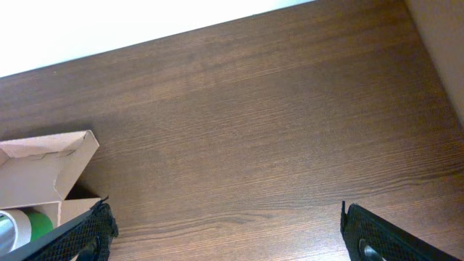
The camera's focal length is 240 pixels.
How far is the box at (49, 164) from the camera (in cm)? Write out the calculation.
Actual size ~ 16.4 cm
Edge pixels: (49, 135), (50, 219)
Size in the image = sqrt((50 - 49)**2 + (219 - 135)**2) = 84 px
Distance from the camera = focal length * actual size / size in the image = 240 * 16.4 / 84 = 46.9 cm
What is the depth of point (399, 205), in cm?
41.2
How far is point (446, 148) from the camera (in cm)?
42.7
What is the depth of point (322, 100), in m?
0.467
